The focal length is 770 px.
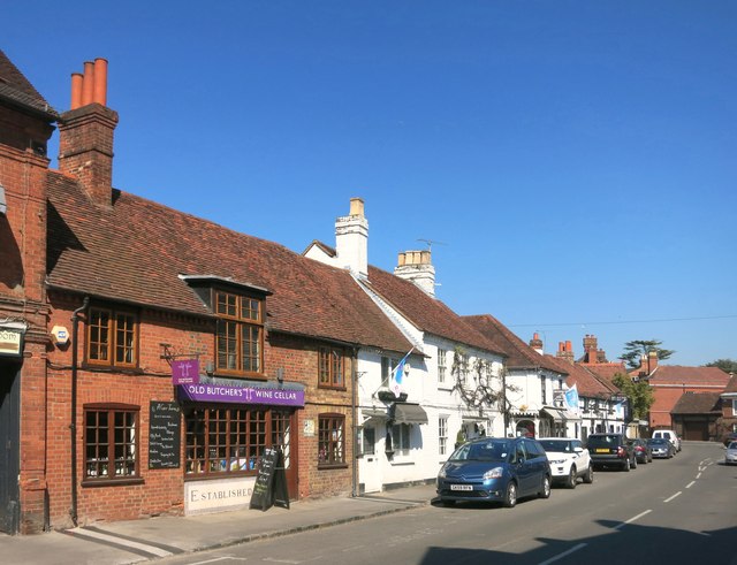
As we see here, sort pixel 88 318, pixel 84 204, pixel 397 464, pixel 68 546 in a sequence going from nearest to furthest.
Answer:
1. pixel 68 546
2. pixel 88 318
3. pixel 84 204
4. pixel 397 464

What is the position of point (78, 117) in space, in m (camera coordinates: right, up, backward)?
(-6.69, 3.80, -17.84)

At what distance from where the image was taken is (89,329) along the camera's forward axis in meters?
14.6

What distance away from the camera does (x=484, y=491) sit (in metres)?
18.4

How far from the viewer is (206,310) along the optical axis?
1712 cm

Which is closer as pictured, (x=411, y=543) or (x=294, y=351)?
(x=411, y=543)

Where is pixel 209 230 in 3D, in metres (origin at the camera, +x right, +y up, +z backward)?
(-4.47, 1.45, -21.67)

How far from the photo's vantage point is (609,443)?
3528cm

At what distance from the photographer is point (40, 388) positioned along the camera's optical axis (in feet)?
43.8

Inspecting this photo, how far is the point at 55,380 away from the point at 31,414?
78cm

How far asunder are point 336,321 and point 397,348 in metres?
3.35

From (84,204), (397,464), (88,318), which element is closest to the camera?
(88,318)

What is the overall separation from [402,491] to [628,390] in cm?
4922

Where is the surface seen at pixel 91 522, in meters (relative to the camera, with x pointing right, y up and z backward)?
(-5.04, -4.38, -14.08)

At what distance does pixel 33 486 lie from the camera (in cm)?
1305

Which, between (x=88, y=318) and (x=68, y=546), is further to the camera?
(x=88, y=318)

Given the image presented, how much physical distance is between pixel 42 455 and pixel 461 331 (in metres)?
21.9

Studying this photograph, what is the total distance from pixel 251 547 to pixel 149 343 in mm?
4753

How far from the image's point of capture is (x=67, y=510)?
44.8ft

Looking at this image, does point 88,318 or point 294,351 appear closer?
point 88,318

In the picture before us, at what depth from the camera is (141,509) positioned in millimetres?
15133

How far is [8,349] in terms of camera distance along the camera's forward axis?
42.1 ft

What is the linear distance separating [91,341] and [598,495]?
1505 cm
